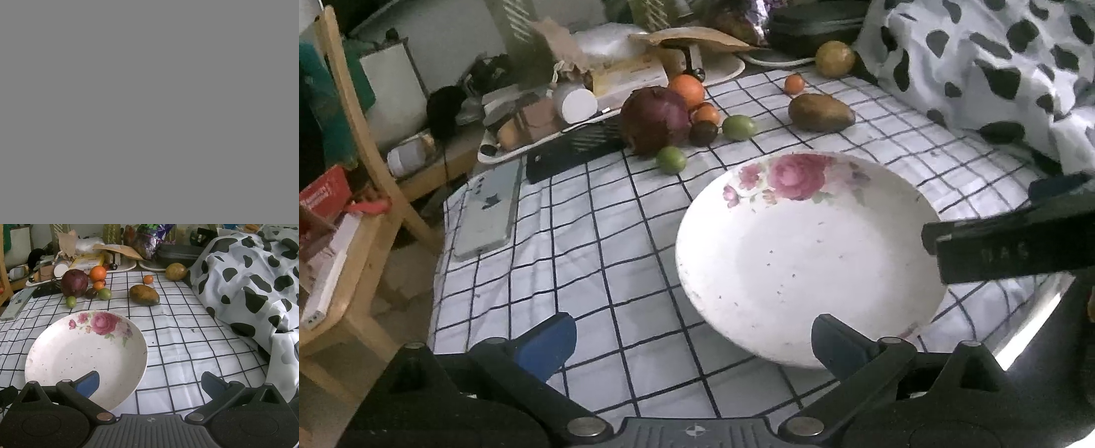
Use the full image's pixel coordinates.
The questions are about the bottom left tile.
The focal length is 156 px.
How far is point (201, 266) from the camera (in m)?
0.393
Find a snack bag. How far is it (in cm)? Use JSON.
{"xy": [154, 236], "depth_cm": 45.7}
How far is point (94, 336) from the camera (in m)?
0.271
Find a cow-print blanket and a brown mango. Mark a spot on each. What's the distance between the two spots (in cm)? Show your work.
Cow-print blanket: at (266, 290), depth ≈ 30.4 cm
Brown mango: at (144, 294), depth ≈ 33.1 cm
Gap in the image plane ≈ 31.2 cm
Depth gap = 33.1 - 30.4 = 2.7 cm
Total distance = sqrt(gap in the image plane^2 + depth gap^2) = sqrt(31.2^2 + 2.7^2) = 31.3 cm
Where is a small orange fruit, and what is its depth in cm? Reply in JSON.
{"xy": [148, 279], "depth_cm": 41.5}
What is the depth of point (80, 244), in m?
0.487
